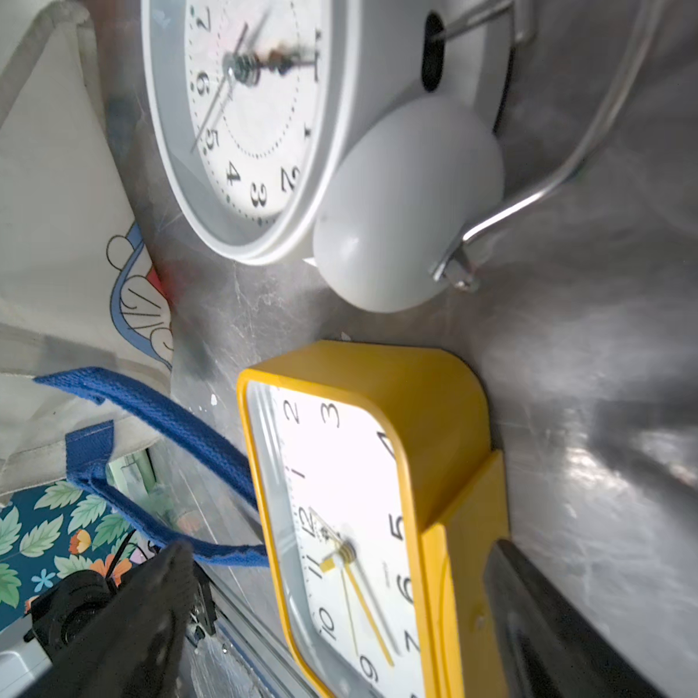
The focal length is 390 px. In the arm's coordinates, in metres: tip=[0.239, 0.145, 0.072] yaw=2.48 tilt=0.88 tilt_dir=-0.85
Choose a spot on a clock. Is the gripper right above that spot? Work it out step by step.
Clock: at (344, 513)
Going straight down, the gripper lands at: (474, 457)
Offset right in the picture ≈ -0.028 m
Offset up in the picture ≈ -0.022 m
Picture right, in the arm's axes = (cos(yaw), sin(yaw)) = (cos(2.48), sin(2.48)) = (-0.789, 0.614)
Picture up, in the arm's axes = (-sin(yaw), cos(yaw)) = (-0.614, -0.789)
Move = offset right × picture right + offset up × picture up = -0.028 × (-0.789, 0.614) + (-0.022) × (-0.614, -0.789) = (0.036, 0.000) m
New position = tip + move = (0.239, 0.145) + (0.036, 0.000) = (0.275, 0.145) m
Length of the move = √(0.036² + 0.000²) = 0.036 m
Lined up (within 0.02 m)? 0.036 ≥ 0.02, so no
